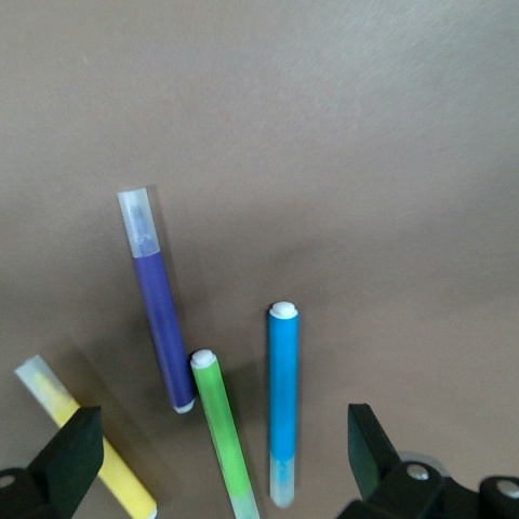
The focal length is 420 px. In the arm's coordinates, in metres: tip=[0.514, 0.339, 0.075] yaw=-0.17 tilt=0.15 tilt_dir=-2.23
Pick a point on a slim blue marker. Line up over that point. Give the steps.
Slim blue marker: pixel (282, 403)
Where the gripper would land: (243, 329)
Gap right in the image ≈ 0.023 m
Gap up in the image ≈ -0.042 m
Image right, in the arm's axes = (cos(yaw), sin(yaw)) = (cos(-0.17), sin(-0.17)) = (0.986, -0.169)
Image up, in the arm's axes = (-sin(yaw), cos(yaw)) = (0.169, 0.986)
Move = gap right · image right + gap up · image up = 0.023 · (0.986, -0.169) + (-0.042) · (0.169, 0.986) = (0.016, -0.045) m
New position = tip + move = (0.514, 0.339) + (0.016, -0.045) = (0.530, 0.294) m
Length of the move = √(0.016² + (-0.045)²) = 0.048 m
Lined up before moving (within 0.02 m)? 0.048 ≥ 0.02, so no
